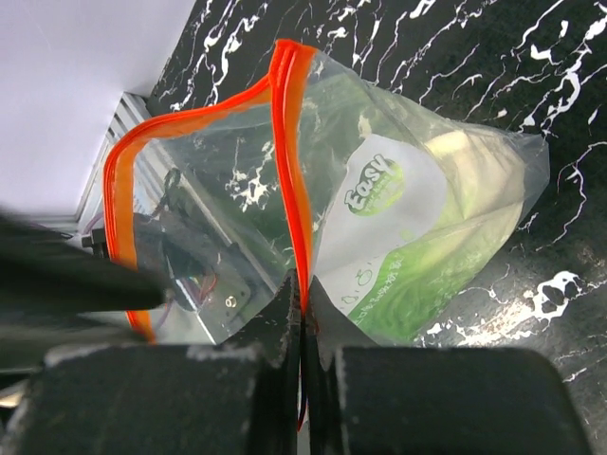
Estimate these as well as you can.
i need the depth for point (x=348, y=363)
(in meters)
About 0.034 m
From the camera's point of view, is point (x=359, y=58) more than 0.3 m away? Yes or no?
Yes
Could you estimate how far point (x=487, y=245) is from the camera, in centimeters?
About 28.5 cm
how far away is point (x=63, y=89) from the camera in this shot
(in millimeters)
About 544 mm
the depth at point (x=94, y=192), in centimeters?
About 67.4 cm
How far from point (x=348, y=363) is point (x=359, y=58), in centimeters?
About 37.9 cm
